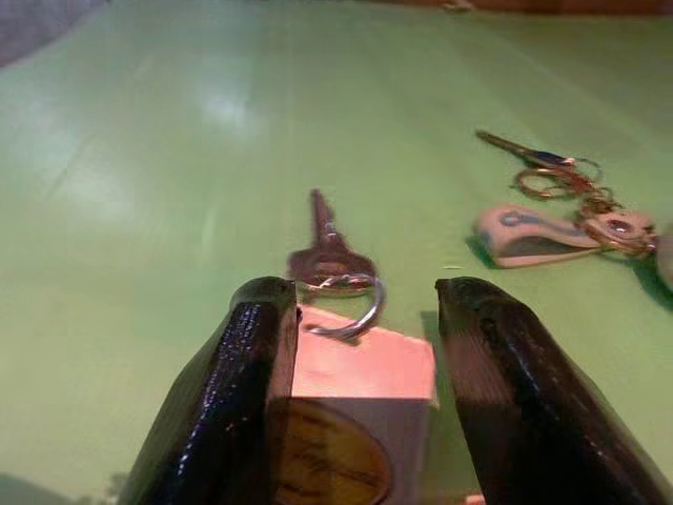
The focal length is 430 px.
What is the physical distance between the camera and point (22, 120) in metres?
0.21

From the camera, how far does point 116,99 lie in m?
0.23

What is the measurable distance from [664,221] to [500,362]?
5.66 inches

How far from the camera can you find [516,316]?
0.07 m

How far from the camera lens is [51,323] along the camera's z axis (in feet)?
0.39

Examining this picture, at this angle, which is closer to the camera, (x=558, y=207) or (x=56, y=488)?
(x=56, y=488)

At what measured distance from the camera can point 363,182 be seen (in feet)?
0.59

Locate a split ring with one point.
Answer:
(378, 301)

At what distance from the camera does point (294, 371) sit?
9.9cm

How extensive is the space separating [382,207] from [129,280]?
0.09 meters

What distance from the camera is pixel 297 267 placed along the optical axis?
5.38 inches

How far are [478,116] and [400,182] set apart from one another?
0.09m

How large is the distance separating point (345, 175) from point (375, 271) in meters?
0.06

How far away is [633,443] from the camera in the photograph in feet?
0.19

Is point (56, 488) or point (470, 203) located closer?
point (56, 488)

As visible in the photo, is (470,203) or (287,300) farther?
(470,203)

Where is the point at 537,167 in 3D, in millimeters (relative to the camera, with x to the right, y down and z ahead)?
(94, -38, 196)

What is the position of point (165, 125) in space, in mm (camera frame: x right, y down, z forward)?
(-85, -62, 212)
